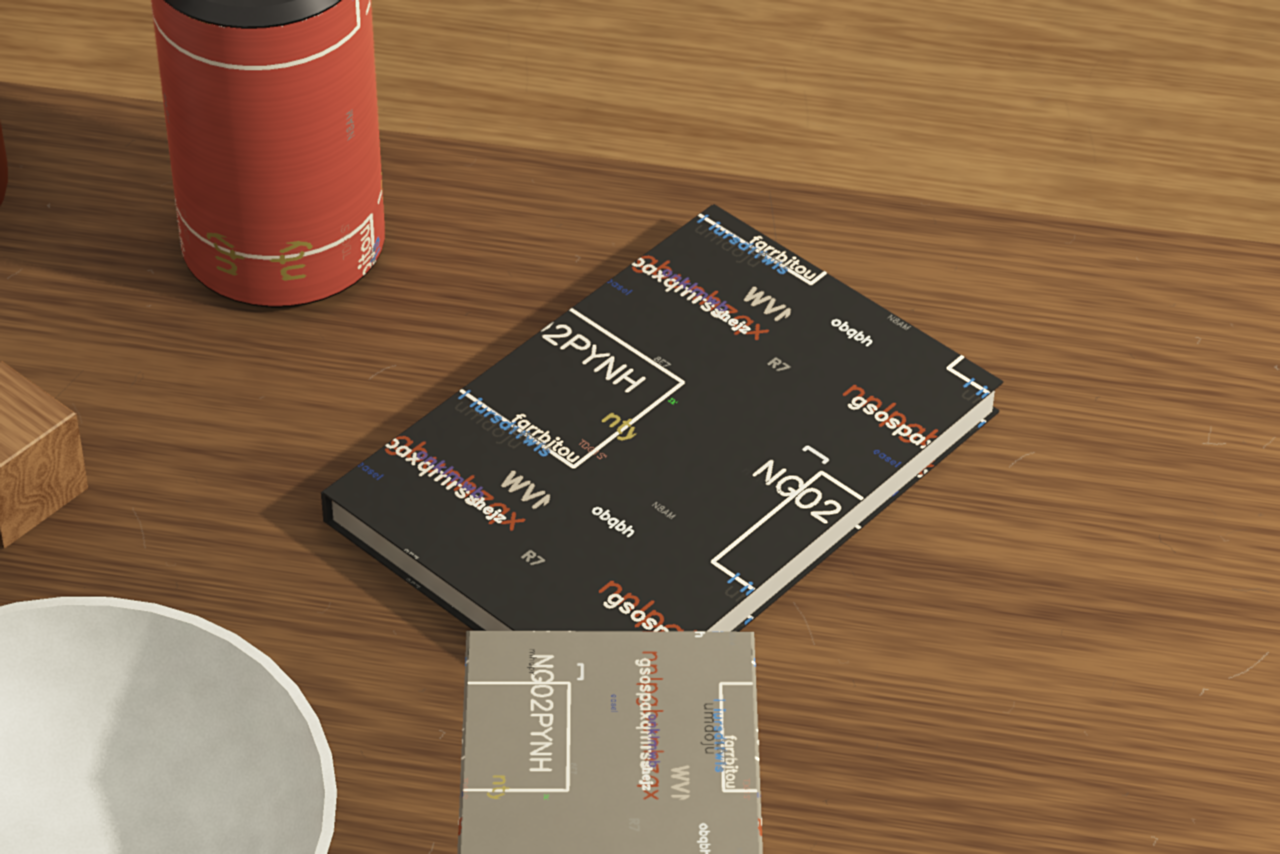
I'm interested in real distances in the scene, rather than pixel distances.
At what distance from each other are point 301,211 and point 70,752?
0.196m

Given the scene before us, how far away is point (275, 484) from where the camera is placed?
3.249 ft

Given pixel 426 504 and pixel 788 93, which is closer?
pixel 426 504

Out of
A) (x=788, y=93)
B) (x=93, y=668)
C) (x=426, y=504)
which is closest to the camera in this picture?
(x=93, y=668)

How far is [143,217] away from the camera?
1.074 m

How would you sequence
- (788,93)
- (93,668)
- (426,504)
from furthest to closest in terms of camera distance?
(788,93) > (426,504) > (93,668)

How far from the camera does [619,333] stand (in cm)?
101.8

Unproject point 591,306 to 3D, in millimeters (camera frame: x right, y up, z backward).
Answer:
(-15, 38, -1026)

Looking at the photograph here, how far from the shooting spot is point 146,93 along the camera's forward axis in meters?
2.440

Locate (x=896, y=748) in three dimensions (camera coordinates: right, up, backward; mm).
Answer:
(72, -91, -922)

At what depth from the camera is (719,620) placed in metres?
0.937

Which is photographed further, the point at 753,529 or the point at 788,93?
the point at 788,93

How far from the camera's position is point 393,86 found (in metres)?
2.449

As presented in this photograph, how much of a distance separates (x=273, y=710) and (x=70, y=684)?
0.206 ft

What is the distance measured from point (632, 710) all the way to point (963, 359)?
31.8cm

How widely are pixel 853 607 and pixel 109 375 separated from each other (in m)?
0.247

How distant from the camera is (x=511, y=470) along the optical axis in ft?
3.204

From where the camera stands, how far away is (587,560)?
0.952m

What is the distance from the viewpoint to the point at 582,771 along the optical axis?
71.1 centimetres

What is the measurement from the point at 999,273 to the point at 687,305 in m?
0.107

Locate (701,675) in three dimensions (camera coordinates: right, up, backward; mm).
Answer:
(14, -56, -730)

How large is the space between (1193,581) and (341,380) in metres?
0.270
